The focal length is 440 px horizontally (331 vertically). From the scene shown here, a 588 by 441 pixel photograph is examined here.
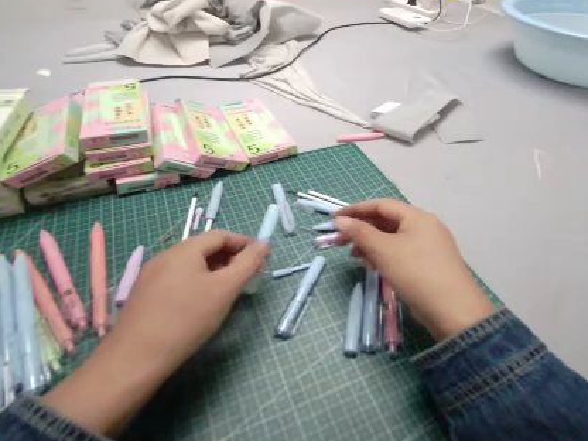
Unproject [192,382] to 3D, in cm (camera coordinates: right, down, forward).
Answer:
(-6.5, 13.9, 39.0)

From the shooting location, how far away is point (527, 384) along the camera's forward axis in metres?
0.276

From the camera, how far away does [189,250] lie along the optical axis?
354 millimetres

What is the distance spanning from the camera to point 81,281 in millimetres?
467

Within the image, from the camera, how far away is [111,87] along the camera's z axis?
579mm

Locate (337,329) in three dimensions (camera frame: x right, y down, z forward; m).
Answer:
(0.040, 0.109, 0.410)

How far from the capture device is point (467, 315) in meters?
0.294

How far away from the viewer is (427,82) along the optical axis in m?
0.719

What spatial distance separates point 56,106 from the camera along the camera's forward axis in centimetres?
56.1

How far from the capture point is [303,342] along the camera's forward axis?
1.325ft

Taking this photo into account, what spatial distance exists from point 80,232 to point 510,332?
16.40 inches

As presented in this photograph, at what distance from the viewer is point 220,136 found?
1.861 ft

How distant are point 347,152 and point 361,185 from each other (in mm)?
79

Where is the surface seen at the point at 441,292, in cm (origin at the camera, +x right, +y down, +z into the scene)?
(9.6, 5.8, 30.4)
